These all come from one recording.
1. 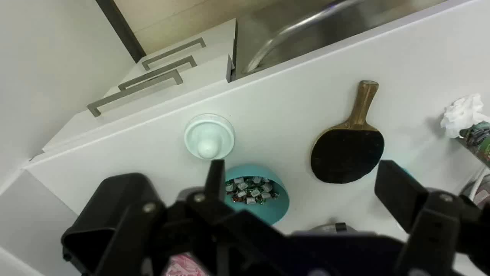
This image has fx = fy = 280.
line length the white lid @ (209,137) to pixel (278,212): 251 mm
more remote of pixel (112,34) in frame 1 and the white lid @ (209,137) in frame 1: pixel (112,34) in frame 1
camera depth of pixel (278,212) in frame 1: 648 mm
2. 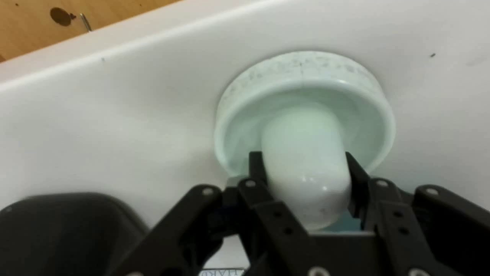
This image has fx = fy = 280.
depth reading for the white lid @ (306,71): 130 mm
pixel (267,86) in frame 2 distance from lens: 132 mm
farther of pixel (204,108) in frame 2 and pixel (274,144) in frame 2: pixel (204,108) in frame 2
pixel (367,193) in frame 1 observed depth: 711 mm
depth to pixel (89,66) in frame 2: 152 mm
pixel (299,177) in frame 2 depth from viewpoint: 133 mm
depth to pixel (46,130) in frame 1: 715 mm
